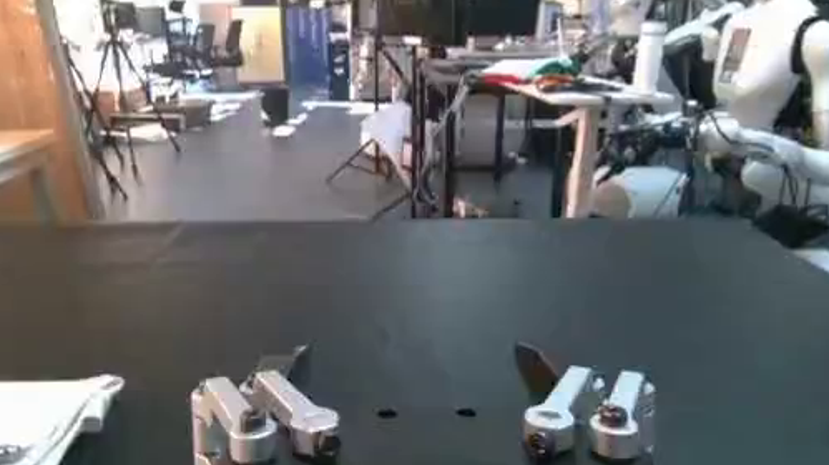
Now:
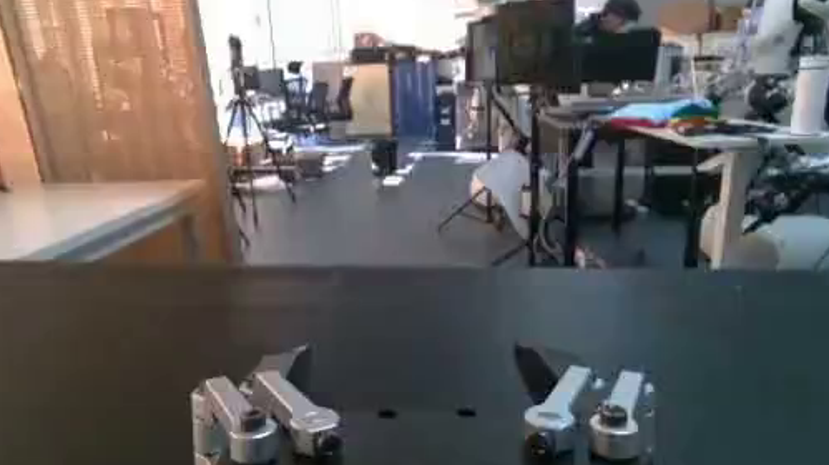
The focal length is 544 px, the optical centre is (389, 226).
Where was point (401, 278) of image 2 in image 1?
[238, 231]
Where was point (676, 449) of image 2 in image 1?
[442, 377]
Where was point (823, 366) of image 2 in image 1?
[584, 300]
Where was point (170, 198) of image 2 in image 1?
[11, 149]
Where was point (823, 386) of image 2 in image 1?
[578, 317]
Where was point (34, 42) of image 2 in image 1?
out of view
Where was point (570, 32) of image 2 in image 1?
out of view
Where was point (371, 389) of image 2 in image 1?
[180, 339]
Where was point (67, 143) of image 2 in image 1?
out of view
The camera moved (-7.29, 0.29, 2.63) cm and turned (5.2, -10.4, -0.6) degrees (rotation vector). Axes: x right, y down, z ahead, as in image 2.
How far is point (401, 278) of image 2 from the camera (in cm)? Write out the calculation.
Match in image 1: (238, 231)
Lens distortion: small
With the camera's turn undone = (238, 231) rotated by (-5.2, 10.4, 0.6) degrees = (340, 279)
Parallax in x = 340 − 401 = -61 px
Pixels from centre = 340 − 389 = -49 px
Depth = (focal length × move right − pixels from centre × move ahead) ÷ parallax = (544 × (-7.29) − (-49) × 2.63) ÷ (-61) = (-3965.76 − (-128.87)) ÷ (-61) = -3836.89 ÷ (-61) = 62.9 cm
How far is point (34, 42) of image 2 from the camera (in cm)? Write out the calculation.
Match in image 1: out of view, so can't triangulate
Depth ≈ 149.8 cm
